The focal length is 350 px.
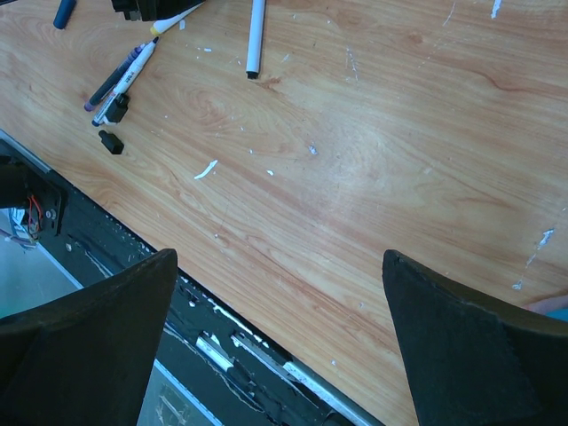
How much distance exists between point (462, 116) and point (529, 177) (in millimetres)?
52

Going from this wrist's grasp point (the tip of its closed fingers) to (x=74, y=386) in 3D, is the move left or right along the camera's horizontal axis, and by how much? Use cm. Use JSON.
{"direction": "left", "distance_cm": 4.0}

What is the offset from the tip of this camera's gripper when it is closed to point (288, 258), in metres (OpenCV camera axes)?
(0.013, 0.020, 0.140)

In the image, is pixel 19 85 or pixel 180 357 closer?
pixel 180 357

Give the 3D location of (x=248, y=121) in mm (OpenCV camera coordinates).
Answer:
(-28, -76, 292)

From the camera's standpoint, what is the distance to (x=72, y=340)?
0.075 m

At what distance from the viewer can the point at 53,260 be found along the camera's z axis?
49.1 centimetres

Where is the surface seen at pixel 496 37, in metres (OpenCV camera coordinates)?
(0.124, -0.100, 0.197)

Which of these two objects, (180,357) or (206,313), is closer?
(206,313)

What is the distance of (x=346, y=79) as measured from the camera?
0.244 m

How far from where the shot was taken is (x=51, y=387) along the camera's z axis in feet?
0.226

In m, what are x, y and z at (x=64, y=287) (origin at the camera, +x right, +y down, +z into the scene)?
(-0.310, 0.109, 0.487)

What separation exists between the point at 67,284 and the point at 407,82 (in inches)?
19.56

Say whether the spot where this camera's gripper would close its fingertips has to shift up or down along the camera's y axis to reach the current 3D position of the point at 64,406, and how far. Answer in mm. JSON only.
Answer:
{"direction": "down", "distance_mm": 23}

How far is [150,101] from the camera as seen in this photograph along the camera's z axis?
0.350m

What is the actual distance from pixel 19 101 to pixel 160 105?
299 millimetres

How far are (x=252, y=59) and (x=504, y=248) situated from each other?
223mm

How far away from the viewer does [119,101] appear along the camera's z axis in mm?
363

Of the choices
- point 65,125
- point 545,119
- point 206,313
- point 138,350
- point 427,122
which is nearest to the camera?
point 138,350

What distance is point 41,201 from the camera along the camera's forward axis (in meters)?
0.478

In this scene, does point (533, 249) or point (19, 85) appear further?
point (19, 85)

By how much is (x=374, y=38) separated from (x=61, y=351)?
0.793 ft

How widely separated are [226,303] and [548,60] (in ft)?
0.995

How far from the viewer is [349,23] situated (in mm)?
238

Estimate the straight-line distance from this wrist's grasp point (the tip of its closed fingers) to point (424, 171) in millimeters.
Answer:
134

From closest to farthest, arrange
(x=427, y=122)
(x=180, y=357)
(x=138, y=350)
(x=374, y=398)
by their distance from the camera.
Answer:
(x=138, y=350), (x=427, y=122), (x=374, y=398), (x=180, y=357)

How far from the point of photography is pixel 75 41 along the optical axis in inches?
15.85
